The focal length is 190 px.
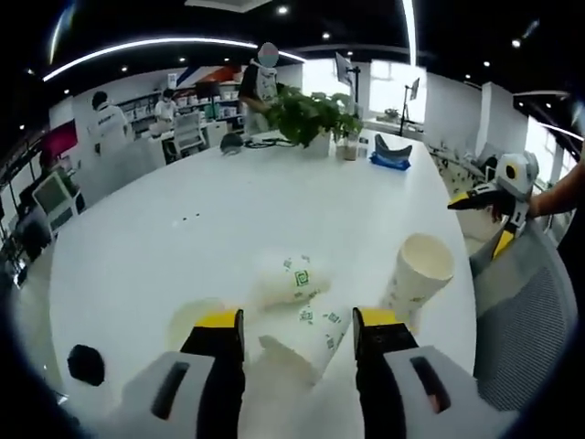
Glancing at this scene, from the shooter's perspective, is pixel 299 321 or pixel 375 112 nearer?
pixel 299 321

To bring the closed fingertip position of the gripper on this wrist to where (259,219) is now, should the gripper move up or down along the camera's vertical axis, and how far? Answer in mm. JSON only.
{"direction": "up", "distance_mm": 49}

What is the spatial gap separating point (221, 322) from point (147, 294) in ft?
0.845

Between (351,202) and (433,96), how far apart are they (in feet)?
17.652

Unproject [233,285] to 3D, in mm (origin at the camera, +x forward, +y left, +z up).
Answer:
(261, 93, -97)

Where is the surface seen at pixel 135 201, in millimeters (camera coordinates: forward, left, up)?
(492, 554, 61)

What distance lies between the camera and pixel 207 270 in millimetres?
283

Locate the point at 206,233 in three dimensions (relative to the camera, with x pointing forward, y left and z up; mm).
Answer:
(362, 184, -29)

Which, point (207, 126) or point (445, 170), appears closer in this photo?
point (207, 126)

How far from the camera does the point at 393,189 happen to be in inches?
21.13

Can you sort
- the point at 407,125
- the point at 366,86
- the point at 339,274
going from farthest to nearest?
1. the point at 366,86
2. the point at 407,125
3. the point at 339,274

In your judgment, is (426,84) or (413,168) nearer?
(413,168)

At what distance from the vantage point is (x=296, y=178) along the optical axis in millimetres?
582

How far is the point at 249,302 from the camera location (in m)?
0.240

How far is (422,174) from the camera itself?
682mm

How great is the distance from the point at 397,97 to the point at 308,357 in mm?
5641

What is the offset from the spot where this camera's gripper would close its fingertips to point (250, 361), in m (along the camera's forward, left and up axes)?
(0.046, 0.049, -0.109)

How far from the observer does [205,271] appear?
0.921ft

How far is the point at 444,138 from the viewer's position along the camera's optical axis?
11.658 feet

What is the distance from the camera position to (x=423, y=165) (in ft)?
2.647

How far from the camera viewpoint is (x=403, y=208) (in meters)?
0.446

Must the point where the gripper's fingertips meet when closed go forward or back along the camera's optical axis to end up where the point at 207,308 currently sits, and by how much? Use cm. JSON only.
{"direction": "forward", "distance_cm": 2.4}

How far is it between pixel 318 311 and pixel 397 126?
359.0 centimetres

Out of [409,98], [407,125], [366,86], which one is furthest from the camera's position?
[366,86]

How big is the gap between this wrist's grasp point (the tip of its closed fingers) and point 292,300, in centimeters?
10.1

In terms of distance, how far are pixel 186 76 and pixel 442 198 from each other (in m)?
5.966

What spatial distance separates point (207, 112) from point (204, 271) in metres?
4.122
